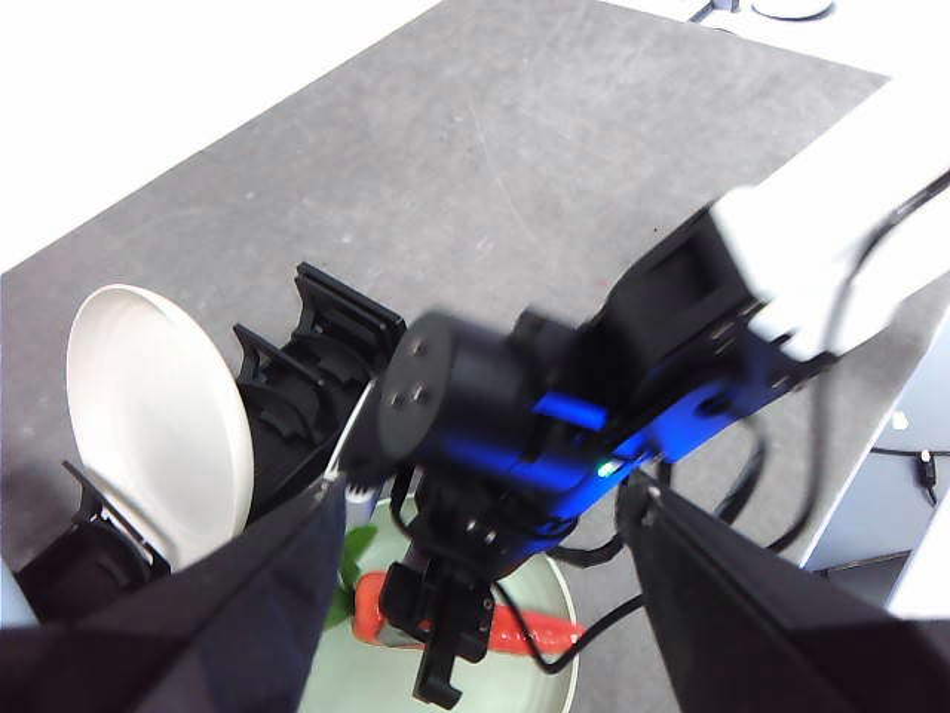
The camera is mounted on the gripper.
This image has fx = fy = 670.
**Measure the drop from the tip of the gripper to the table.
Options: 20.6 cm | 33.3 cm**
33.3 cm

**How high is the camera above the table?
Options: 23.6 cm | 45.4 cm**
45.4 cm

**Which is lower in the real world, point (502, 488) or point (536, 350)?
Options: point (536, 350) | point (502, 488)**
point (502, 488)

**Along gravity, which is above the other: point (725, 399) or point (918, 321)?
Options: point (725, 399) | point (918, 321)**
point (725, 399)

